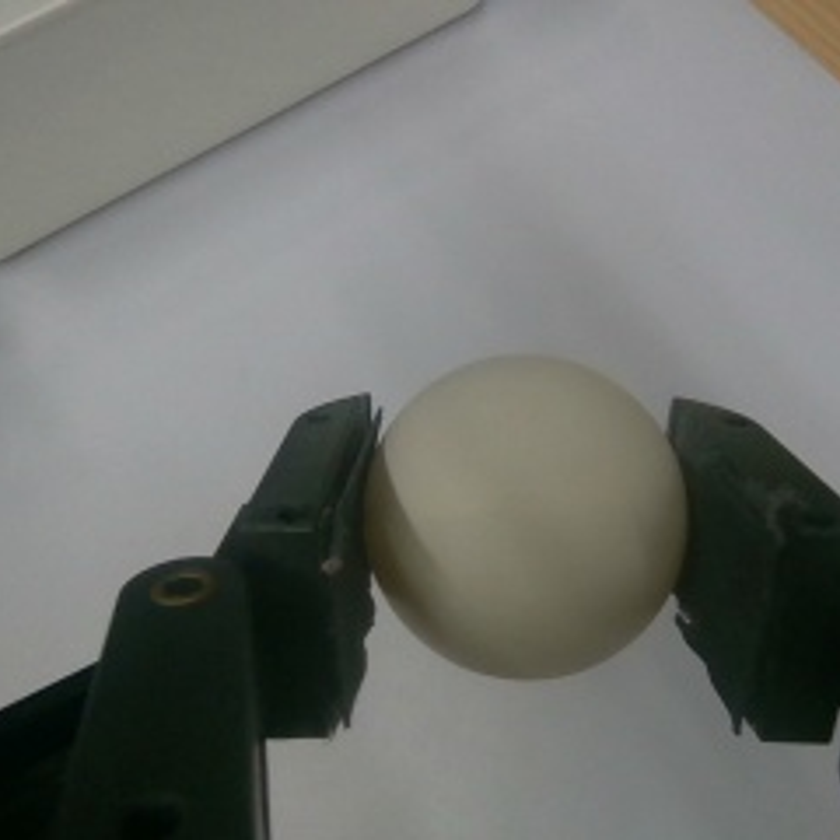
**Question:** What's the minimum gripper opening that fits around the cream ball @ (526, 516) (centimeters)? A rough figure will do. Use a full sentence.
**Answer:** The width of the cream ball @ (526, 516) is 4 centimeters.

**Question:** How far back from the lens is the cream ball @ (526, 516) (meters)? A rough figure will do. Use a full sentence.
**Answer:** The distance from the camera to the cream ball @ (526, 516) is 0.09 meters.

